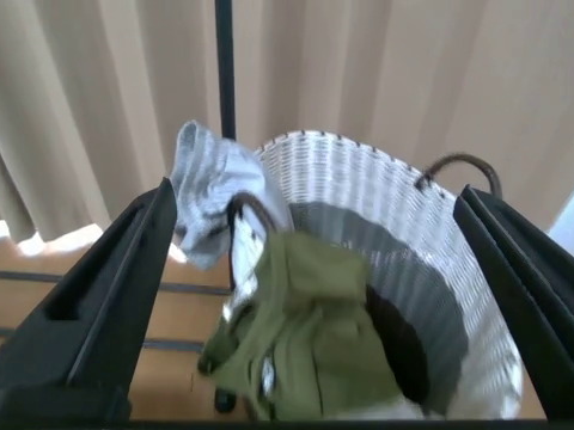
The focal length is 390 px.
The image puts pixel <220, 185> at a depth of 17.2 in.
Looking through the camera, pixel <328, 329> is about 14.3 in away.
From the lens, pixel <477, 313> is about 20.6 in away.
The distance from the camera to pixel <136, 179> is 36.0 in.
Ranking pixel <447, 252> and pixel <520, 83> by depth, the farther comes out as pixel <520, 83>.
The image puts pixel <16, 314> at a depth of 33.4 in.
